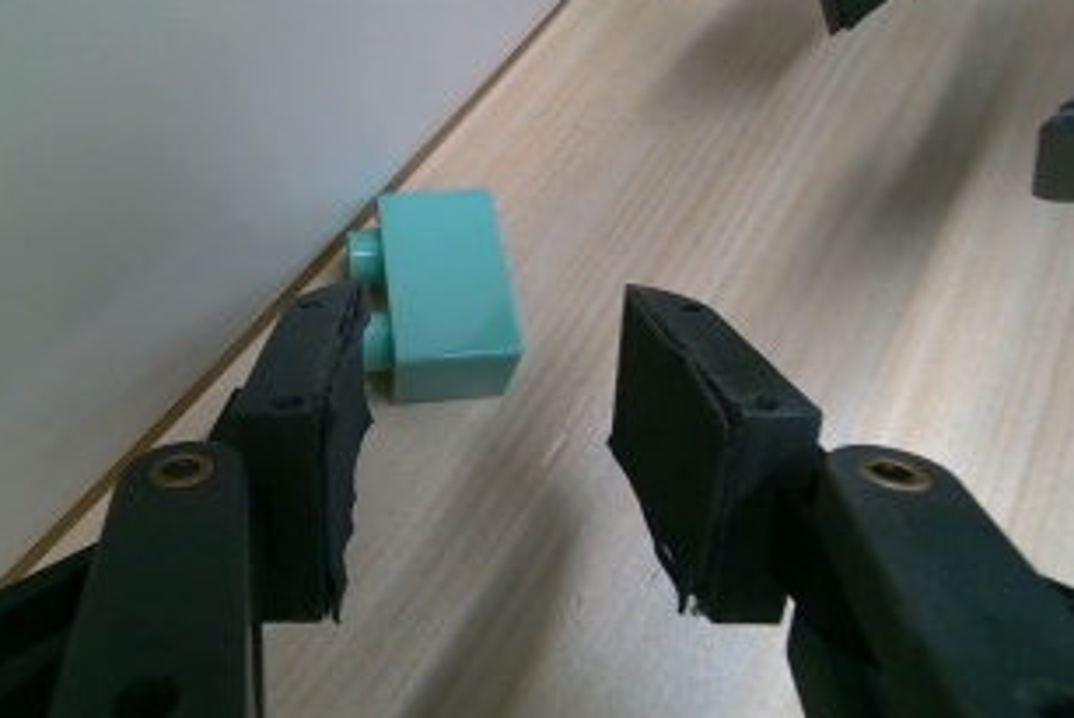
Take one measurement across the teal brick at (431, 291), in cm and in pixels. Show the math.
Physical span ≈ 3.4 cm
Endpoints: (413, 195), (452, 398)
Span in the image = √((452 − 413)² + (398 − 195)²) = 207 px
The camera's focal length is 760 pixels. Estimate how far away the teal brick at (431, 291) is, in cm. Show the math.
Distance from the camera = focal length × physical span / span in the image = 760 × 3.4 / 207 = 12.5 cm
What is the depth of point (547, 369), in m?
0.129
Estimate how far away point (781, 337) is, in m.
0.136
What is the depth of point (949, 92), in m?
0.173
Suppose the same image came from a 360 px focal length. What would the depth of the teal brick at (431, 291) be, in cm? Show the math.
Distance from the camera = focal length × physical span / span in the image = 360 × 3.4 / 207 = 5.9 cm
